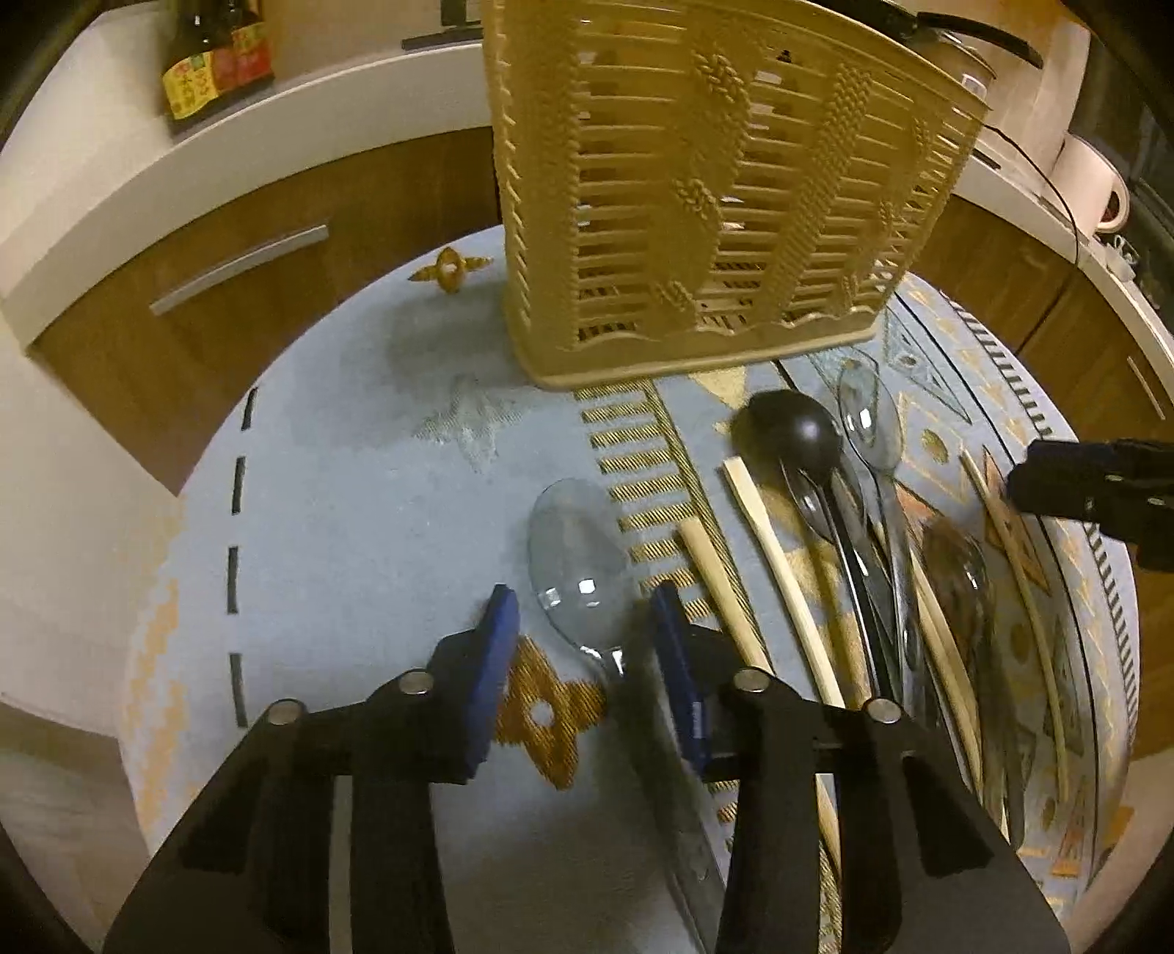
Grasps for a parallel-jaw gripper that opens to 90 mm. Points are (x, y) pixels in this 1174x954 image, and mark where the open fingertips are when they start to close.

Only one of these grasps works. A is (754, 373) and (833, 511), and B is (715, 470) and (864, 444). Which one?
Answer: B

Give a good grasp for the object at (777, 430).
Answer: [[714, 463], [850, 423]]

